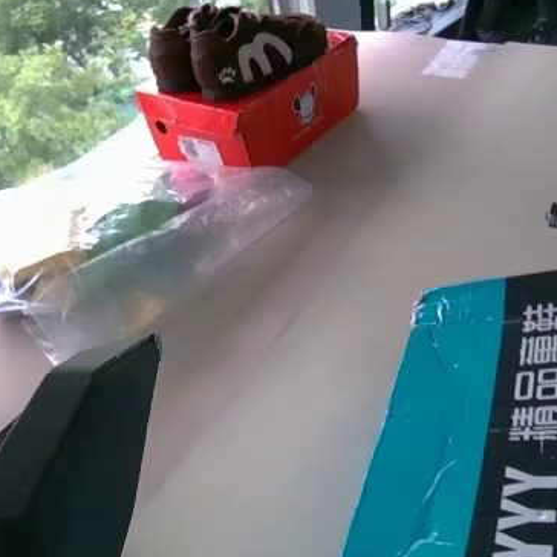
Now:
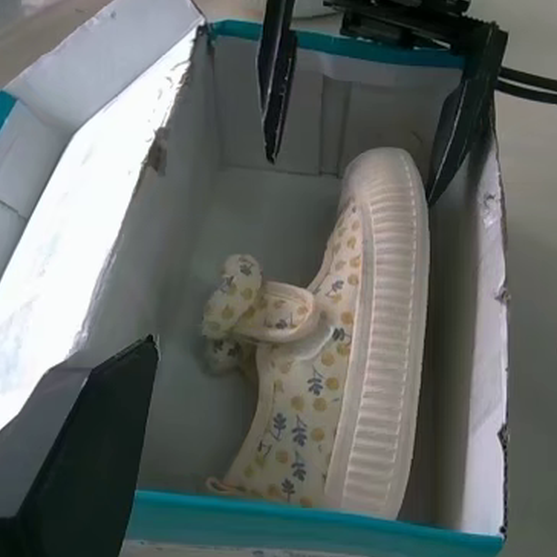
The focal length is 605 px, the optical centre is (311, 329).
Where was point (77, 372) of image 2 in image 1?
on the gripper
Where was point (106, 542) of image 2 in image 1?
on the gripper
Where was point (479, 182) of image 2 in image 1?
out of view
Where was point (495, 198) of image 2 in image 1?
out of view
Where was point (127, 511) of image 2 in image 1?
on the gripper
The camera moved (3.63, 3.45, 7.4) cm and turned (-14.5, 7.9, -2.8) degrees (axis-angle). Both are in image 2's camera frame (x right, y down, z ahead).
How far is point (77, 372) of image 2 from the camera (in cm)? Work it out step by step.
Match in image 1: it moves with the camera, so can't triangulate
Depth by eye ~ 7.8 cm
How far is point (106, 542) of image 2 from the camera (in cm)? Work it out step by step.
Match in image 1: it moves with the camera, so can't triangulate
Depth by eye ~ 7.6 cm
